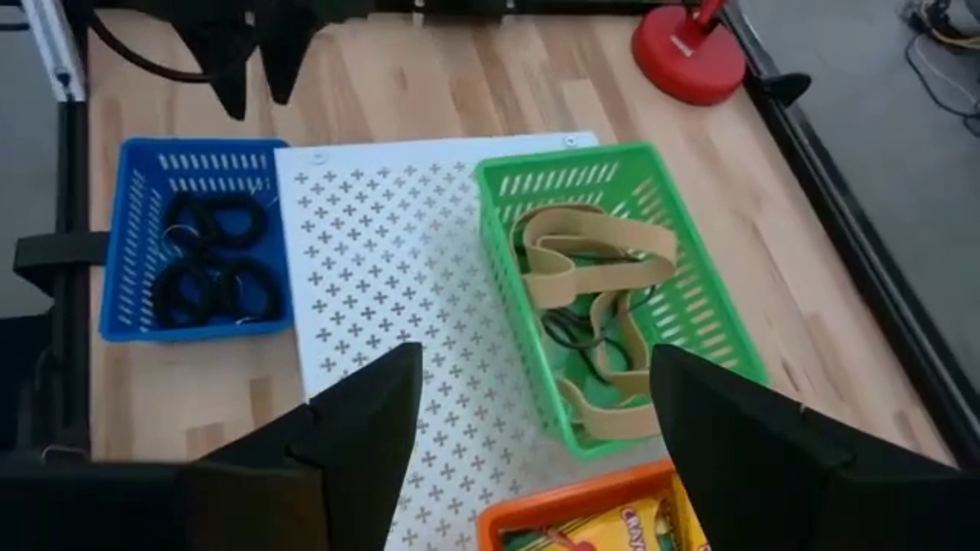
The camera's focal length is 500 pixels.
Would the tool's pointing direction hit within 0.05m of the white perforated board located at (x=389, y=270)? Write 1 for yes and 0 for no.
0

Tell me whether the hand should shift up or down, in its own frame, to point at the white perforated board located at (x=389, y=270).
Down

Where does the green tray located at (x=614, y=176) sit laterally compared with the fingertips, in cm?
Right by 6.5cm

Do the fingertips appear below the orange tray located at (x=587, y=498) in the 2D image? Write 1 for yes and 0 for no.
0

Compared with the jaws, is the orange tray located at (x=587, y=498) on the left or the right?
Right

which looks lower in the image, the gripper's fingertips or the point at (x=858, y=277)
The gripper's fingertips

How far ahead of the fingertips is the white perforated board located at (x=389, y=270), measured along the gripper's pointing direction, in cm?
Around 17.1cm

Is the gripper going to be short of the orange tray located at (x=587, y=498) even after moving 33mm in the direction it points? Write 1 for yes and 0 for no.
1

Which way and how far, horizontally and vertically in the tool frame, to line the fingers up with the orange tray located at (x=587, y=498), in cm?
Right by 3.0cm, down by 10.5cm

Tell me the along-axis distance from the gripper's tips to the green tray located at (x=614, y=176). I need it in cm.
Around 21.2cm

